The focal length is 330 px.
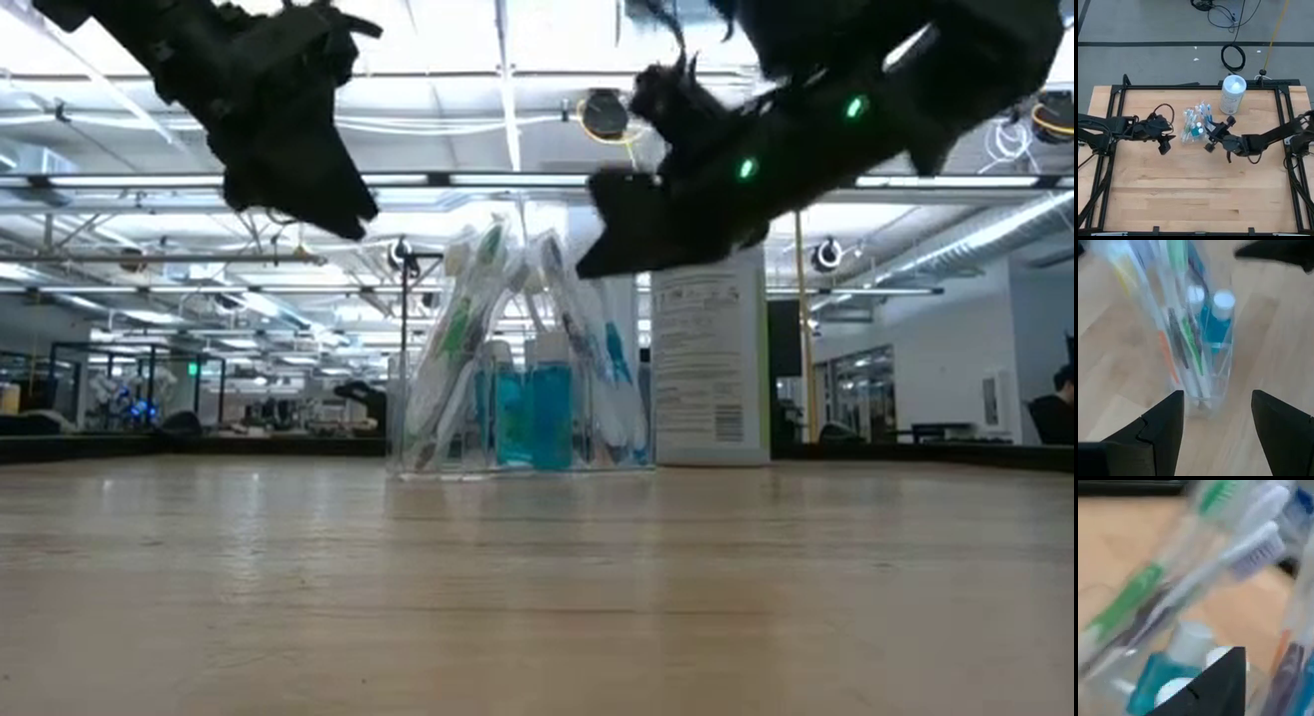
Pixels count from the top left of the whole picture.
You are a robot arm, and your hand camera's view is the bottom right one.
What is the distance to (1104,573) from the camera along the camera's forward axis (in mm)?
369

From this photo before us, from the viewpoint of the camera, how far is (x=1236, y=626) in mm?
334

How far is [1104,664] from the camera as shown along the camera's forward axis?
20.0cm

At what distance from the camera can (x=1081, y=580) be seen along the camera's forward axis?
351 millimetres

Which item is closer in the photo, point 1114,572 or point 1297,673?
point 1297,673

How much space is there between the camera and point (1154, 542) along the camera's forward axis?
44.3 cm

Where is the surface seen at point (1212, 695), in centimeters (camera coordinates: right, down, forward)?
(0.4, 2.1, 7.0)

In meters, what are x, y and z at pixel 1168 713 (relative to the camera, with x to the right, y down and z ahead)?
(-0.005, 0.022, 0.064)

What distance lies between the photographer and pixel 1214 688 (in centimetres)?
7.3

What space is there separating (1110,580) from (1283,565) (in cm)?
23.6

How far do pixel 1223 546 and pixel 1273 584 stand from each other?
10.71 inches

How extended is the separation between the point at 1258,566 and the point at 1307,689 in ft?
0.204

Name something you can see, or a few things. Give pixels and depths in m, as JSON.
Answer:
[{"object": "green toothbrush", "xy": [1220, 487], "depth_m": 0.166}]

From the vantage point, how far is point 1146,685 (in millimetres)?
170

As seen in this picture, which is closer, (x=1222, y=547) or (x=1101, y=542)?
(x=1222, y=547)

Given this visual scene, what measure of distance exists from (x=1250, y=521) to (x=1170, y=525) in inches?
13.95

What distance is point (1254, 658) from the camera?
0.990 feet

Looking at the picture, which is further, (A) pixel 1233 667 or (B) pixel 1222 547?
(B) pixel 1222 547
